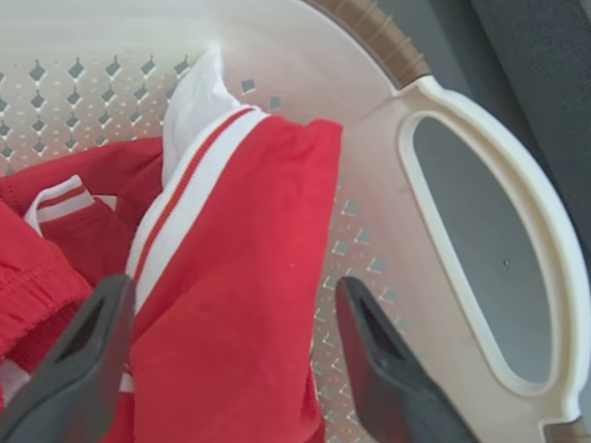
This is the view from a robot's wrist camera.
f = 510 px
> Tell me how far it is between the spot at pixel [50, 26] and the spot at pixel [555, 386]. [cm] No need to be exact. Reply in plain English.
The spot at pixel [50, 26] and the spot at pixel [555, 386] sit about 18 centimeters from each other.
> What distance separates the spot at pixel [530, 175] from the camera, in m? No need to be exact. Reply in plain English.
From the lens, the spot at pixel [530, 175] is about 0.15 meters away.
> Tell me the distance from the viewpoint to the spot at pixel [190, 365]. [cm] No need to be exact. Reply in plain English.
From the viewpoint of this photo, the spot at pixel [190, 365] is 12 centimeters away.
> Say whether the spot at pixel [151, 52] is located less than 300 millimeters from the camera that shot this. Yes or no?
Yes
